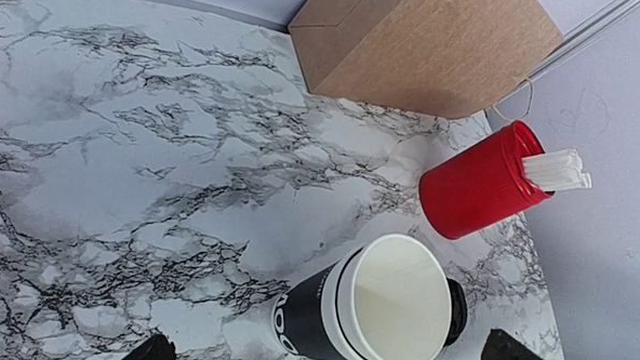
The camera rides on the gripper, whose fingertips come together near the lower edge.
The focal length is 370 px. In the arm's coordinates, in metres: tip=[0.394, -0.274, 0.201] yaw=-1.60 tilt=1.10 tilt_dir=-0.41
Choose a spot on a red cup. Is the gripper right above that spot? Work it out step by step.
Red cup: pixel (480, 187)
Where the gripper would land: (176, 354)
Offset right in the image: about 0.295 m
Offset up in the image: about 0.184 m
Image right, in the arm's axes = (cos(yaw), sin(yaw)) = (cos(-1.60), sin(-1.60)) = (-0.029, -1.000)
Image up, in the arm's axes = (-sin(yaw), cos(yaw)) = (1.000, -0.029)
Move = offset right * image right + offset up * image up = 0.295 * (-0.029, -1.000) + 0.184 * (1.000, -0.029) = (0.175, -0.300) m
New position = tip + move = (0.394, -0.274) + (0.175, -0.300) = (0.569, -0.574) m
Length of the move = sqrt(0.175^2 + (-0.300)^2) = 0.347 m
Lined up (within 0.02 m)? 0.347 >= 0.02, so no
